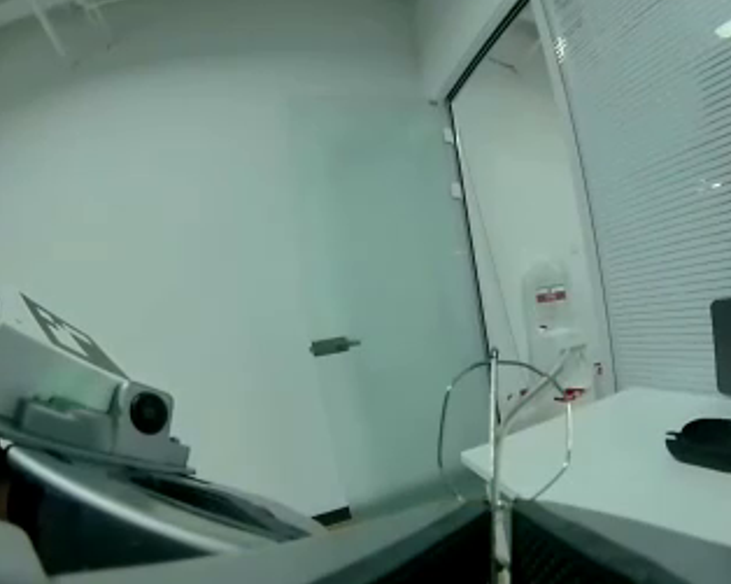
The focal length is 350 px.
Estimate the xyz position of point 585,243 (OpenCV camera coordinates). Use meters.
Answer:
(0.661, -0.171, 0.935)

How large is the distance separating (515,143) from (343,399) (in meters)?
1.979

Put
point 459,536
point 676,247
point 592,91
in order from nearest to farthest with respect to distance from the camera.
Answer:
1. point 459,536
2. point 676,247
3. point 592,91

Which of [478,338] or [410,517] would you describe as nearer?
[410,517]

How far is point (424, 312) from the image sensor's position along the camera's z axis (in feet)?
5.552

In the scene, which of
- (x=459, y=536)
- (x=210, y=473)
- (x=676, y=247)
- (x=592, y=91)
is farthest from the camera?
(x=210, y=473)

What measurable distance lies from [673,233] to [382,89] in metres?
1.729

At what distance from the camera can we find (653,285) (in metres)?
0.702

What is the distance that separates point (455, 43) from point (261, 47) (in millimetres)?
1038

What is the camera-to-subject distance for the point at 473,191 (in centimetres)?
197.7

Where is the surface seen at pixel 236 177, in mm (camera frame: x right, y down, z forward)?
(-619, -529, 1712)

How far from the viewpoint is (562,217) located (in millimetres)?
2132

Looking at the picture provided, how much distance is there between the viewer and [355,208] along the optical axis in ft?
5.729

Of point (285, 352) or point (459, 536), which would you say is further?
point (285, 352)

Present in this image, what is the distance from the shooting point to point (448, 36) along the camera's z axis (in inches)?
67.87

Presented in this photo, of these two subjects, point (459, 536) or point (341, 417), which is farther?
point (341, 417)

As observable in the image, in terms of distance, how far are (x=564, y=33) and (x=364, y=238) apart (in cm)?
119.0

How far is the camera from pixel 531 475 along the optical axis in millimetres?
496

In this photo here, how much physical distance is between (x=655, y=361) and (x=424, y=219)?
129.3 centimetres

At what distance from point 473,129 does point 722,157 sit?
1843 mm

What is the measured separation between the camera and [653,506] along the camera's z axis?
0.296 meters

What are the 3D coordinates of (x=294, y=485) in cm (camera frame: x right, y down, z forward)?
(-36.1, 84.2, 150.3)

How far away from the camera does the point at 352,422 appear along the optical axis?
5.165 feet
